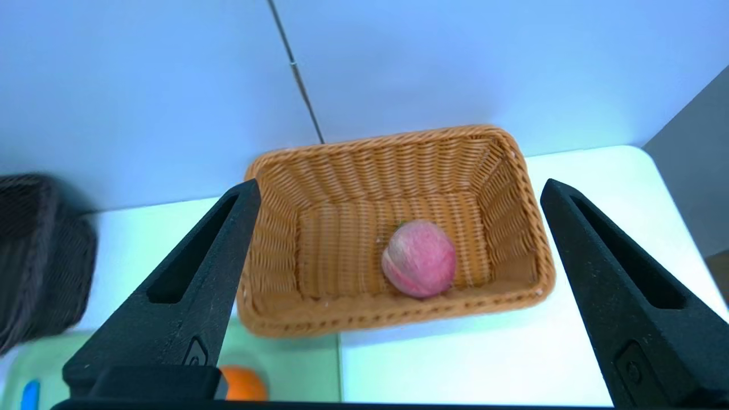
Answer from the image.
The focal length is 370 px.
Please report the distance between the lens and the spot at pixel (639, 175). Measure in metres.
0.458 m
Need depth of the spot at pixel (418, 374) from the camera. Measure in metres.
0.385 m
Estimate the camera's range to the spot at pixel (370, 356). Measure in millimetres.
398 mm
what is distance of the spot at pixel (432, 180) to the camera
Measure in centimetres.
44.3 cm
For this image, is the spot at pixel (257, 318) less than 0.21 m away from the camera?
Nope
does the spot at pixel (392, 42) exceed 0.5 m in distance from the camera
Nope
